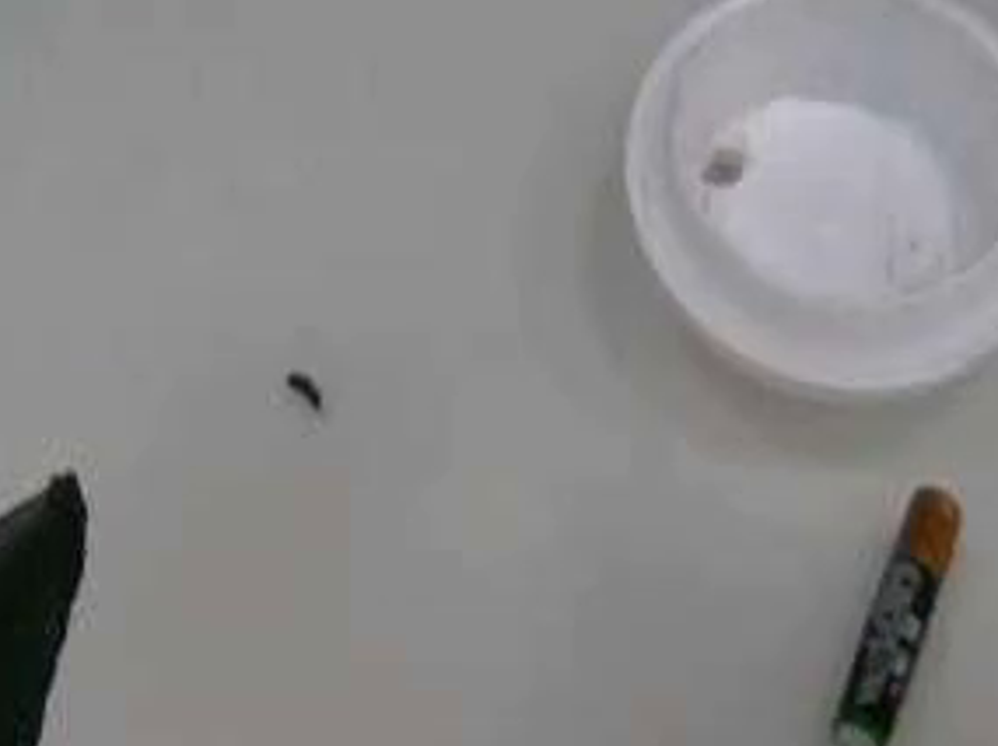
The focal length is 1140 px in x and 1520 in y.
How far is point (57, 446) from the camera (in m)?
0.247
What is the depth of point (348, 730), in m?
0.208
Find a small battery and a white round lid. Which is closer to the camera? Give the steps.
Small battery: at (891, 625), depth: about 19.5 cm
White round lid: at (852, 180), depth: about 24.4 cm
Depths: 19.5 < 24.4
Answer: small battery
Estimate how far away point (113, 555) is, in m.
0.232
